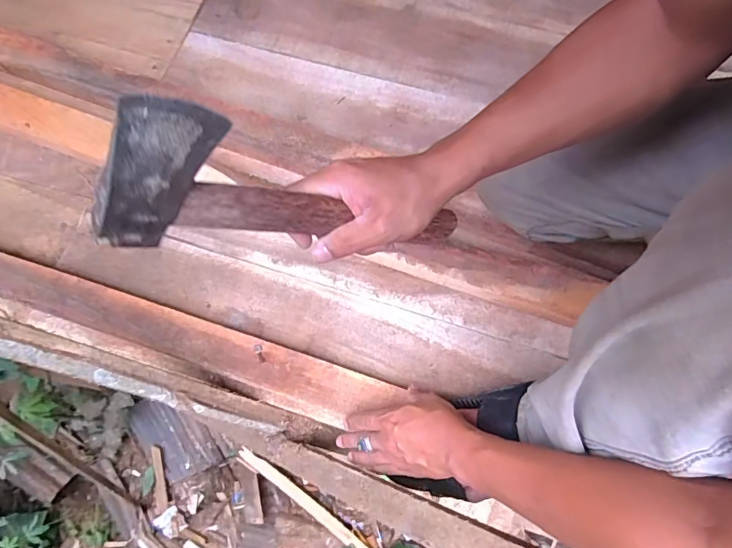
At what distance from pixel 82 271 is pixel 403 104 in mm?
539

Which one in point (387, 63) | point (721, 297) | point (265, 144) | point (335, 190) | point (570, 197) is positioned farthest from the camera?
point (387, 63)

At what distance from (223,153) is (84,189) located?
0.215 m

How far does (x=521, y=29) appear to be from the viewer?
820mm

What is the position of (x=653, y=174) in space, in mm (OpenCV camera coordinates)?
(275, -96, 462)

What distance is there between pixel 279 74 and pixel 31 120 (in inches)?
14.80

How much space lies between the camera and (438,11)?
0.833 meters

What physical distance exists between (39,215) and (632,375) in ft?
2.589

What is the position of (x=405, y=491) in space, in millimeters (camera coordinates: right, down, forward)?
(39, 213, 471)

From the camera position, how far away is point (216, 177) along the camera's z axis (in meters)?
0.712

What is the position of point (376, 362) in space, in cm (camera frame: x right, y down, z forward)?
(1.4, 11.7, 64.2)

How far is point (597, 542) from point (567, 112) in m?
0.299

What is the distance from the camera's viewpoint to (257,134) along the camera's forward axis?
71.0 centimetres

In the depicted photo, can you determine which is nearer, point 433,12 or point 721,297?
point 721,297

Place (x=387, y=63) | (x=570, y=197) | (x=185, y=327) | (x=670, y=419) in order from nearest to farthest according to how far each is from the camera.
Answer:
(x=670, y=419) < (x=570, y=197) < (x=185, y=327) < (x=387, y=63)

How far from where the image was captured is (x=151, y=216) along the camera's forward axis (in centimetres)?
27.0

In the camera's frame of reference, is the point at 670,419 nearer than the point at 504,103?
Yes

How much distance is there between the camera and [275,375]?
0.598 metres

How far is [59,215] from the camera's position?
2.350 feet

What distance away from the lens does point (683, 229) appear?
0.686 ft

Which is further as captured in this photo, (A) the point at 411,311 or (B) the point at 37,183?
(B) the point at 37,183

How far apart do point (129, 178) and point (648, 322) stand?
0.840ft

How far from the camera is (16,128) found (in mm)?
721
